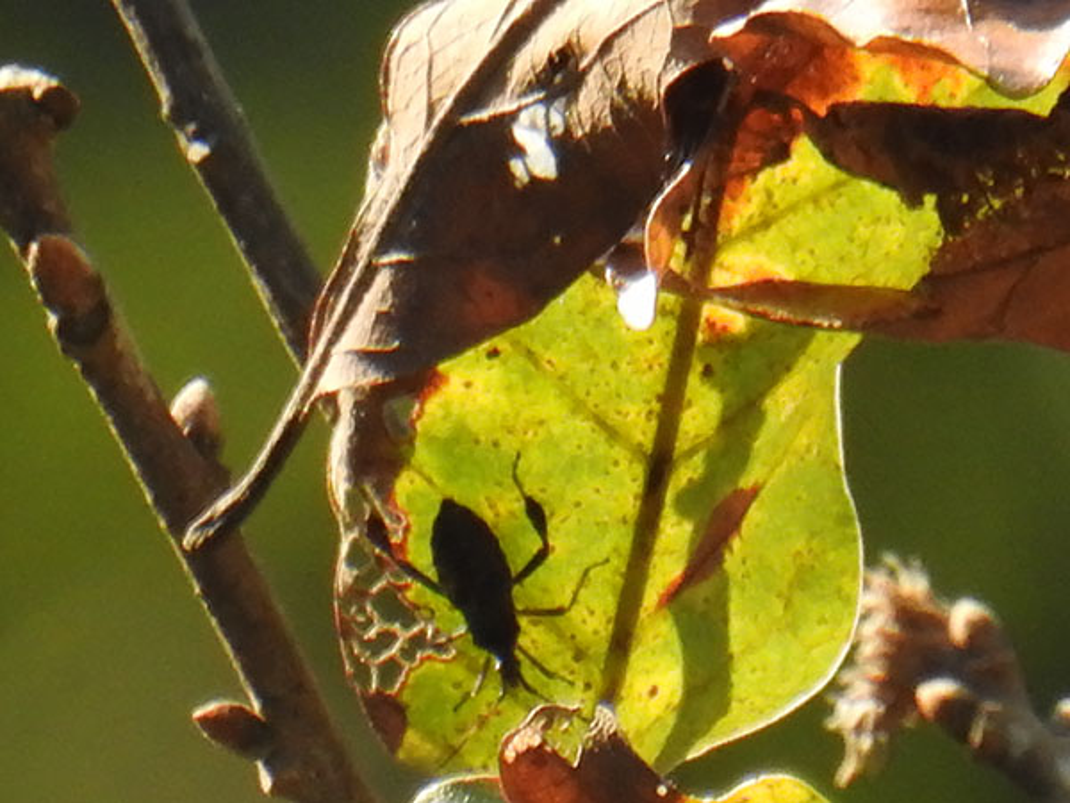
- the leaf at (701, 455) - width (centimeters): 3
